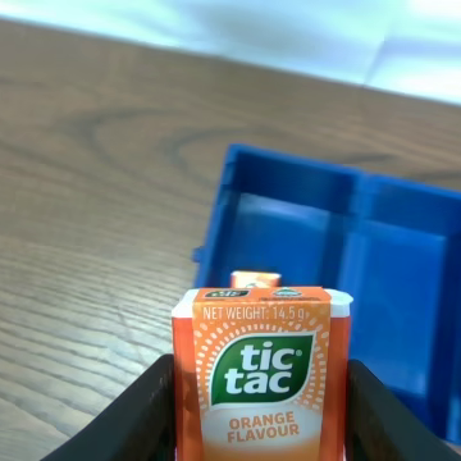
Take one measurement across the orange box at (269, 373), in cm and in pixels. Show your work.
Actual size ≈ 3.2 cm
Edge pixels: (176, 373), (345, 373)
Size in pixels = 345 - 176 = 169 px
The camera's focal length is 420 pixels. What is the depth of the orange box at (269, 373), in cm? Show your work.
Distance from the camera = focal length * actual size / size in pixels = 420 * 3.2 / 169 = 8.0 cm
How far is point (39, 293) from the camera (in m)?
0.344
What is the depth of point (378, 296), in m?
0.342
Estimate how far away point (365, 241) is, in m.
0.352
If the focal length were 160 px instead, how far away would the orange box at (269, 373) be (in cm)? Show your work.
Distance from the camera = focal length * actual size / size in pixels = 160 * 3.2 / 169 = 3.0 cm
